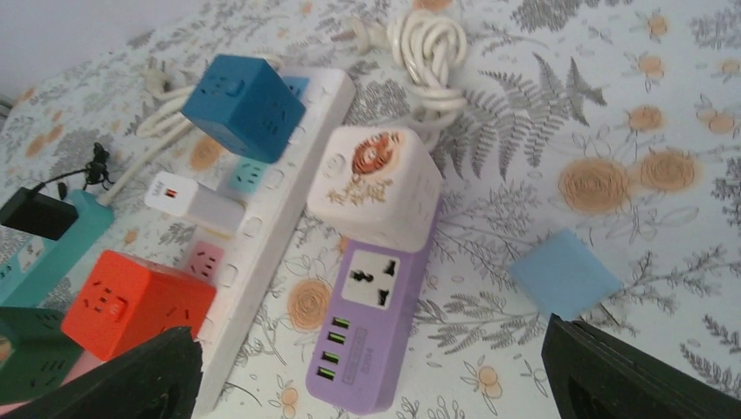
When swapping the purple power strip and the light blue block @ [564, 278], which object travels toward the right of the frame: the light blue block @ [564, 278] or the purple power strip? The purple power strip.
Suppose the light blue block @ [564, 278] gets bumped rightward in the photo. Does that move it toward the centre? No.
